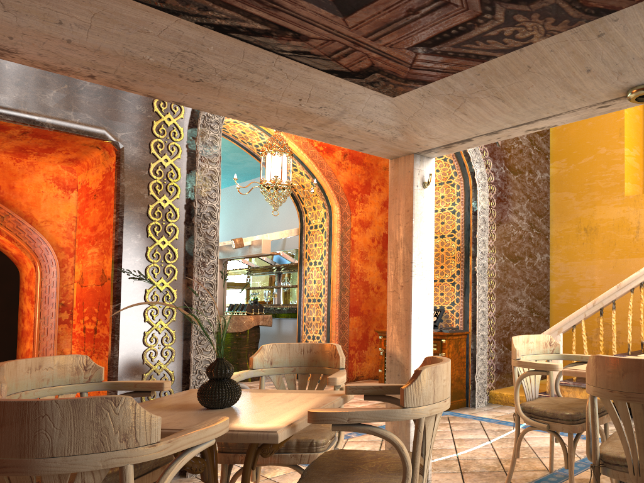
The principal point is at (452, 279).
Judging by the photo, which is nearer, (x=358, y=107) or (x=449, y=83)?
(x=449, y=83)

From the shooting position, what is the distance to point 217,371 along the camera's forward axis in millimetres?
2538

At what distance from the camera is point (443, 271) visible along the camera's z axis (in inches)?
306

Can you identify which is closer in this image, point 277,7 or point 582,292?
point 277,7

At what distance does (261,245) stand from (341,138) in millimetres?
6722

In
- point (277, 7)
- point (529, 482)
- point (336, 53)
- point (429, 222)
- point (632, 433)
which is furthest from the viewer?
point (529, 482)

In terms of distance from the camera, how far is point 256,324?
978 centimetres

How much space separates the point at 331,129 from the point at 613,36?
5.46 ft

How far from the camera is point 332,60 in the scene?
8.08 feet

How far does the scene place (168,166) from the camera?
4489 millimetres

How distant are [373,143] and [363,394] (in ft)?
5.20

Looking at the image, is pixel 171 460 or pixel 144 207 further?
pixel 144 207

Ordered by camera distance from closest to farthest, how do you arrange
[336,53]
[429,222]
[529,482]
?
[336,53], [429,222], [529,482]

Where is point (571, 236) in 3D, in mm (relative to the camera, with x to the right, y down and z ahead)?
(1944, -712, 8719)

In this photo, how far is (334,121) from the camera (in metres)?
3.01

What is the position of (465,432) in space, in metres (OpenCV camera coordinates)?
(0.18, 1.70, 5.96)

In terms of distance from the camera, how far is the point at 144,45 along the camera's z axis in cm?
218

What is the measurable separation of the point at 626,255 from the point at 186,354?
610 centimetres

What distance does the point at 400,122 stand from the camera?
3.16 metres

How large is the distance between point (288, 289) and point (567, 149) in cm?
644

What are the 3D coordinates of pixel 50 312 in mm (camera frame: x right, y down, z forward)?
(-4818, 397, 6452)

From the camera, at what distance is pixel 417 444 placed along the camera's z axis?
7.43 feet

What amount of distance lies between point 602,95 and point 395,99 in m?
1.09
